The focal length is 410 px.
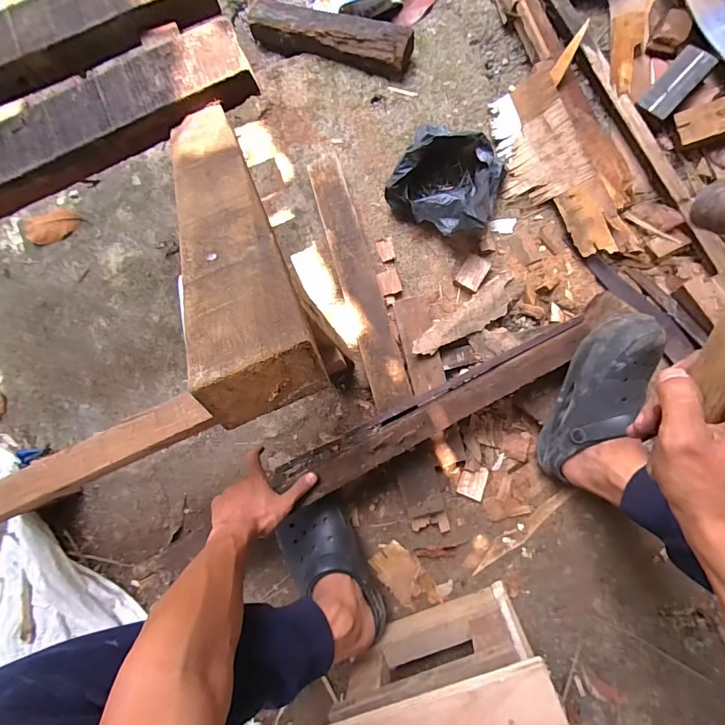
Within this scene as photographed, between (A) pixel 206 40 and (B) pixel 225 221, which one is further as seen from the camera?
(A) pixel 206 40

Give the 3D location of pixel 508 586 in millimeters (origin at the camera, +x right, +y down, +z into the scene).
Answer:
(238, 364, 662)

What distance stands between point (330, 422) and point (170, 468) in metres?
0.293

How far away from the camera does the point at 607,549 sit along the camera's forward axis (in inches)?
25.65

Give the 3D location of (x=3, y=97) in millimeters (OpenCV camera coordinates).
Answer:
(-400, -295, 455)

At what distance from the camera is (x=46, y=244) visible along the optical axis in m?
0.769

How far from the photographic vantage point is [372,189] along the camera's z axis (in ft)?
2.423

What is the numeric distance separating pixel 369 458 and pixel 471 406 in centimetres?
16.3

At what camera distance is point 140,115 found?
0.402 metres

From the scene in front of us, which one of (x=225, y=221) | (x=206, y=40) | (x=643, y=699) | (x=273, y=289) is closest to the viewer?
(x=273, y=289)

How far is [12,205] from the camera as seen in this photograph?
0.433 m

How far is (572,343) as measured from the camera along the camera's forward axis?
0.586 metres

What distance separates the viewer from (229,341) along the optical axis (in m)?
0.194

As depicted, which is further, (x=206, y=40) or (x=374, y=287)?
(x=374, y=287)

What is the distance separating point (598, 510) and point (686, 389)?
1.586 feet

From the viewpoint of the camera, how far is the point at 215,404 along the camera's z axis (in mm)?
189

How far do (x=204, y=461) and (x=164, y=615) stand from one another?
44.0 cm

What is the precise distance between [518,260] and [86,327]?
30.61 inches

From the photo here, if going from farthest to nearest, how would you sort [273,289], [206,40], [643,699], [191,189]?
[643,699] > [206,40] > [191,189] > [273,289]

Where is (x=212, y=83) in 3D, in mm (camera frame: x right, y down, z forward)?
(-145, -269, 393)

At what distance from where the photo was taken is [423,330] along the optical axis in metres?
0.667

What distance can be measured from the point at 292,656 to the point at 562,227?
2.436ft

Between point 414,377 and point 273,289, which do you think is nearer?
point 273,289
